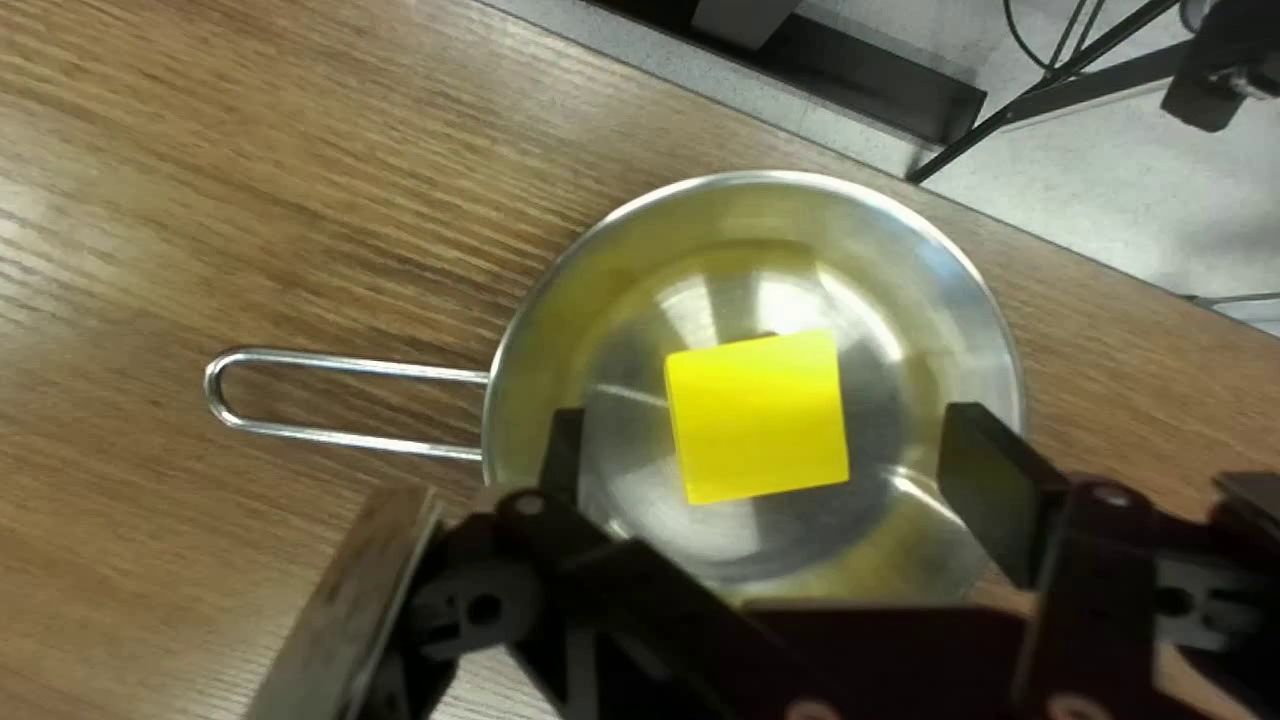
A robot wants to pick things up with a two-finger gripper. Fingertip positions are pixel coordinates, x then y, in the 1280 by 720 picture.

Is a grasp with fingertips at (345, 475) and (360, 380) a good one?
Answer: Yes

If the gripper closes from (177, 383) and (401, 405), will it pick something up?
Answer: Yes

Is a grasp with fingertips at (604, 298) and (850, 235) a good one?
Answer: No

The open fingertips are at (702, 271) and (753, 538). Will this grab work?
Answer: Yes

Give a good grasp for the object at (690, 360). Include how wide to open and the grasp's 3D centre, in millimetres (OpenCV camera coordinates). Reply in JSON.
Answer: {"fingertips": [[627, 428], [866, 385]], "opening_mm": 64, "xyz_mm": [28, 12, 191]}

